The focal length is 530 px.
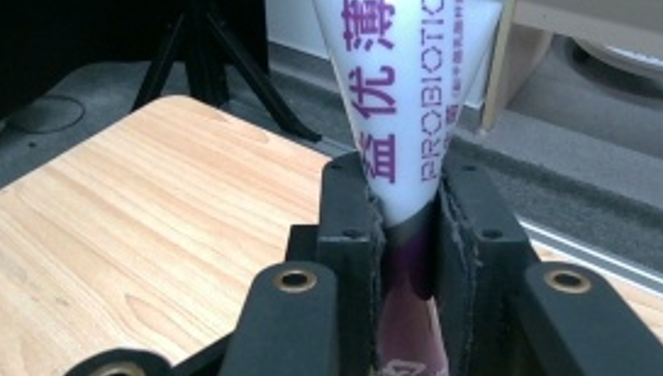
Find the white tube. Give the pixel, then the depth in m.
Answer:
[410, 28], 0.072 m

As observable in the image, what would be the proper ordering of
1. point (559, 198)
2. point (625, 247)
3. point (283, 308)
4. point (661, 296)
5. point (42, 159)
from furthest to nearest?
point (42, 159) > point (559, 198) > point (625, 247) > point (661, 296) > point (283, 308)

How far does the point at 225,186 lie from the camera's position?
410 millimetres

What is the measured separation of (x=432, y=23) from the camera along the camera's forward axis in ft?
0.236

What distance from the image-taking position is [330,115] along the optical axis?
1.506 m

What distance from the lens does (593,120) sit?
4.716 ft

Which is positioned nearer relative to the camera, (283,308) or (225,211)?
(283,308)

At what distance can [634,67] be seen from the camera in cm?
150.2

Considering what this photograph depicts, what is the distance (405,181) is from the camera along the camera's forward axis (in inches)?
3.39

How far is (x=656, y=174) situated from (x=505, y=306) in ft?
4.684

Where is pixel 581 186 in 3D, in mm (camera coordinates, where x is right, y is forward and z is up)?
(605, 1255, 3)

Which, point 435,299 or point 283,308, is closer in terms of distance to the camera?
point 283,308

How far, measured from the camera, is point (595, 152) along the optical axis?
1339mm

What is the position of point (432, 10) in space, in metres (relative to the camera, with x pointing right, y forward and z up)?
(0.014, 0.071, 0.024)

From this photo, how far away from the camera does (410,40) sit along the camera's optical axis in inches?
2.87

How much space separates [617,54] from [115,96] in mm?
1510

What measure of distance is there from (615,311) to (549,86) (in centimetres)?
167.0

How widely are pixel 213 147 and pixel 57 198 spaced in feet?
0.400
